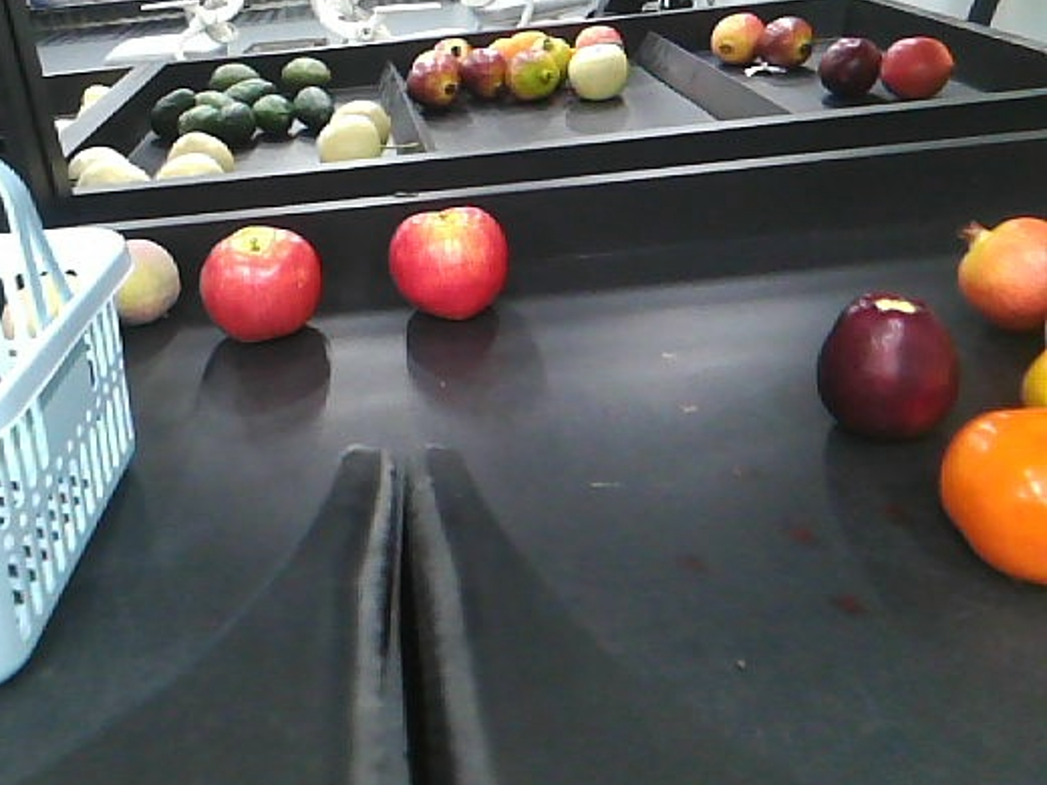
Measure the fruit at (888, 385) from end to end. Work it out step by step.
Real span ~ 8.3 cm
Edge pixels: (888, 294), (888, 437)
Span in the image = 437 - 294 = 143 px
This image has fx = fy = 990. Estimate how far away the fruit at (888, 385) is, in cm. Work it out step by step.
Distance from the camera = focal length * real span / span in the image = 990 * 8.3 / 143 = 57.5 cm
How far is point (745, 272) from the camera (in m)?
0.85
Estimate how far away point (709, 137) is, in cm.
99.2
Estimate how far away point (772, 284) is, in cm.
82.2
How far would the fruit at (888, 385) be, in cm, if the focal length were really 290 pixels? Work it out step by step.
Distance from the camera = focal length * real span / span in the image = 290 * 8.3 / 143 = 16.8 cm
